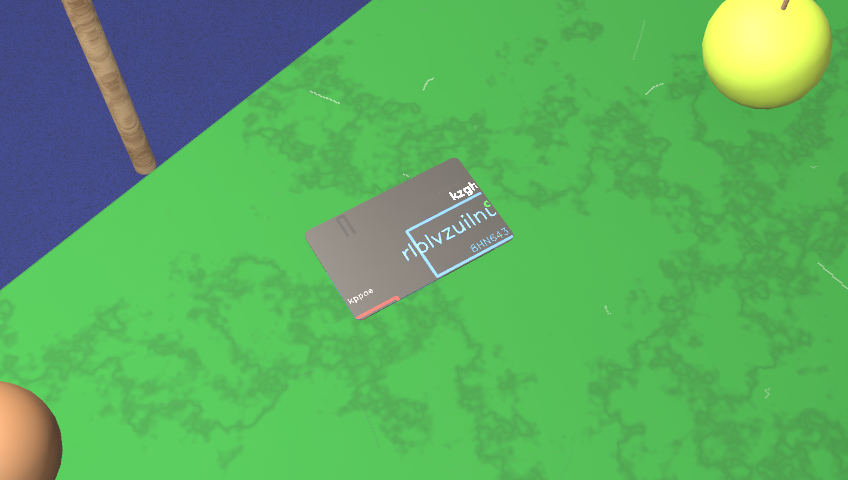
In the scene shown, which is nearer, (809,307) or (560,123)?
(809,307)

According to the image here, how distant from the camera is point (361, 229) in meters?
0.50

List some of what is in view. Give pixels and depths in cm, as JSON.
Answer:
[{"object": "card", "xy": [407, 237], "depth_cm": 49.8}]

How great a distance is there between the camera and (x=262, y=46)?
143.7 cm

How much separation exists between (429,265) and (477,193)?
0.05 metres

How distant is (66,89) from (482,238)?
41.46 inches

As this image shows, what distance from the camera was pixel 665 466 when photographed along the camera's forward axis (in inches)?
17.53

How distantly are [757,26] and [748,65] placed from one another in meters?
0.02

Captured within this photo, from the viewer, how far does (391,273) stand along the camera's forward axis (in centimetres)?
48.9

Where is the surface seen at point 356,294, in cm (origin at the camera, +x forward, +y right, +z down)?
(48.4, -3.1, 2.5)

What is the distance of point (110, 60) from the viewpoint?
1.15 metres

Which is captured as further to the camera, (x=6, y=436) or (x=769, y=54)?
(x=769, y=54)

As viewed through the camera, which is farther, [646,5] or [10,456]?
[646,5]

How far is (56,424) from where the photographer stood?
16.69 inches

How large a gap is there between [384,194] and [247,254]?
0.07m

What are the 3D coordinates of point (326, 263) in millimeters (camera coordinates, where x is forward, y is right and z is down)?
(492, -46, 11)

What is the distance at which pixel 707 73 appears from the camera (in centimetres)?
52.6

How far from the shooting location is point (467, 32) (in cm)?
56.1
